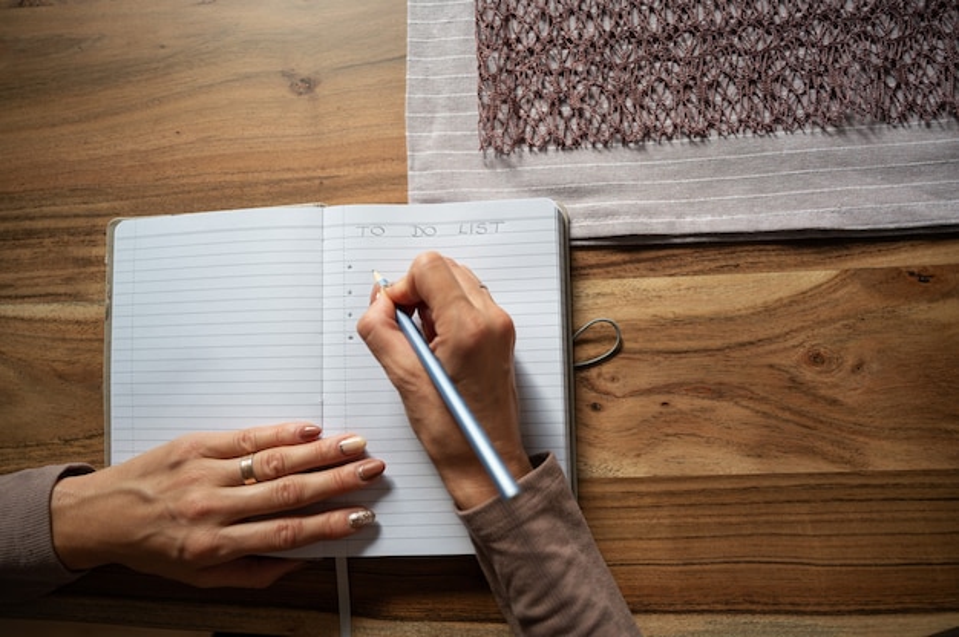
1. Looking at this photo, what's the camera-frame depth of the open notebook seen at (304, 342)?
48.8 cm
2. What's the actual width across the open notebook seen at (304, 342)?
27.0 cm
